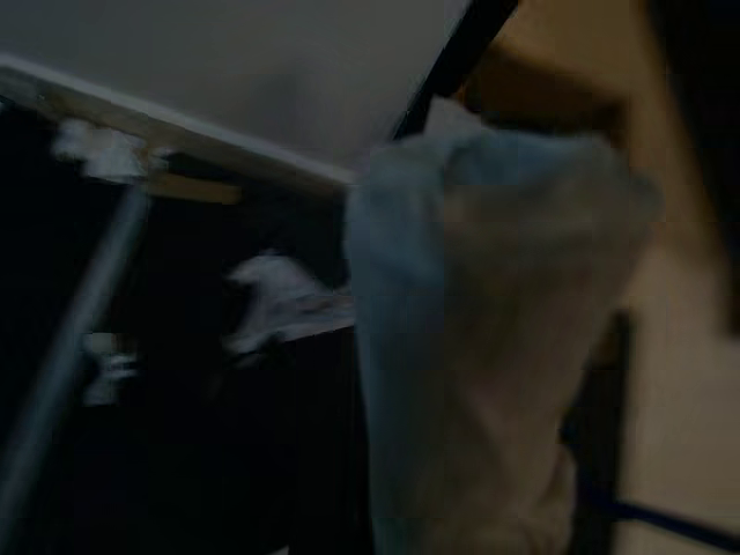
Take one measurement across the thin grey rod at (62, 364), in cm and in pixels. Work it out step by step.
Actual size ≈ 4.2 cm
Edge pixels: (47, 358), (79, 372)
Apparent size = √((79 - 47)² + (372 - 358)²) = 35 px
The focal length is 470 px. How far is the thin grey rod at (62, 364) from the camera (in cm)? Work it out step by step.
Depth = focal length · actual size / apparent size = 470 · 4.2 / 35 = 56.4 cm
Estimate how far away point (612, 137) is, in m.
0.757
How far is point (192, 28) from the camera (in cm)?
45.0
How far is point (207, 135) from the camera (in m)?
0.632
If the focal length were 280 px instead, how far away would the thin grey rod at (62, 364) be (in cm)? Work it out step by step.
Depth = focal length · actual size / apparent size = 280 · 4.2 / 35 = 33.6 cm
